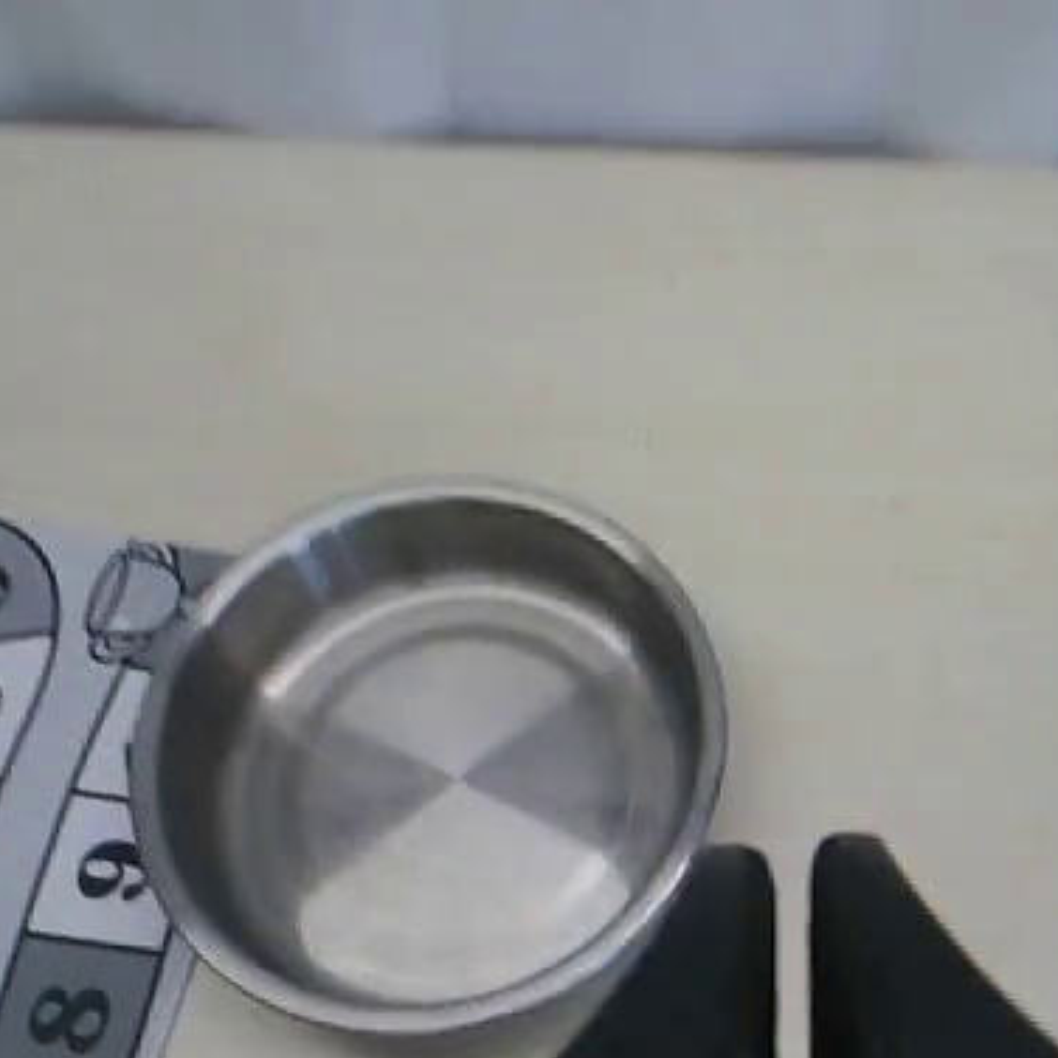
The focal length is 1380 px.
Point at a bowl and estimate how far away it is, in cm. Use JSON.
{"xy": [429, 747], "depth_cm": 46.6}
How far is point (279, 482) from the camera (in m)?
0.514
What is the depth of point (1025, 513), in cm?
50.8
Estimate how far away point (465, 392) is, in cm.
53.2
